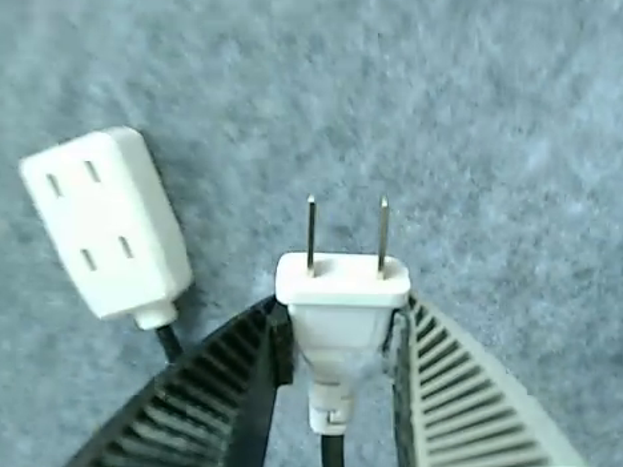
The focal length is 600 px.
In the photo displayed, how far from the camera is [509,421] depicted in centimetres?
8.9

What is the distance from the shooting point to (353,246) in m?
0.18

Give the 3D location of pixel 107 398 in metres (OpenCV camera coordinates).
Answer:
(-0.066, 0.053, 0.199)

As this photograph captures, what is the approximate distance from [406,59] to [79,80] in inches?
3.81

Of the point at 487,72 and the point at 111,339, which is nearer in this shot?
the point at 487,72

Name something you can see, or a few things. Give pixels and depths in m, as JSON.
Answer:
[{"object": "carpet", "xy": [575, 105], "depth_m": 0.159}, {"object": "white plug", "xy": [338, 289], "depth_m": 0.119}]

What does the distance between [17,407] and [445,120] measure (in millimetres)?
167

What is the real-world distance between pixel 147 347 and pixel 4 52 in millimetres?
99

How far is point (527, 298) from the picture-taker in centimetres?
16.9

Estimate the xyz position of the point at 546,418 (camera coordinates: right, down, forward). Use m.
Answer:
(0.035, 0.028, 0.089)

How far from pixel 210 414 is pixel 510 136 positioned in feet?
0.37

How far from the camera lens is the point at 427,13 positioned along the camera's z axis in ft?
0.53

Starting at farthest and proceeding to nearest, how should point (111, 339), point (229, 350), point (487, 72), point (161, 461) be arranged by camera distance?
point (111, 339)
point (487, 72)
point (229, 350)
point (161, 461)

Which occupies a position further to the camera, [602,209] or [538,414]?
[602,209]

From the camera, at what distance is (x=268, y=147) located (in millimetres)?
175

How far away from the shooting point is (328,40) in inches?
6.55

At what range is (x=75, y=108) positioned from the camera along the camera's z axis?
18.4cm

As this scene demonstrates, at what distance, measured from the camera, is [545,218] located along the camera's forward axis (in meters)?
0.17
